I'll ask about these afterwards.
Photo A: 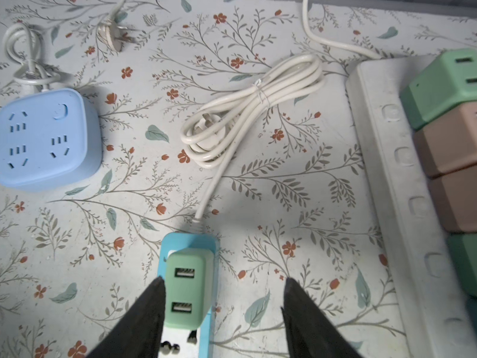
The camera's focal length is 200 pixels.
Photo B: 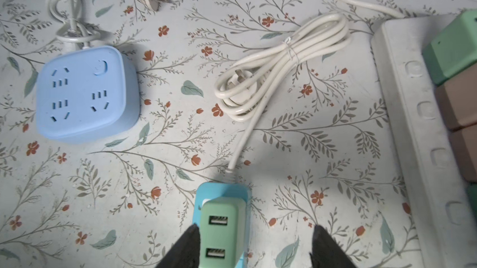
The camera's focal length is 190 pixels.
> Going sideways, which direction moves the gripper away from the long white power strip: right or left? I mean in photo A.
Left
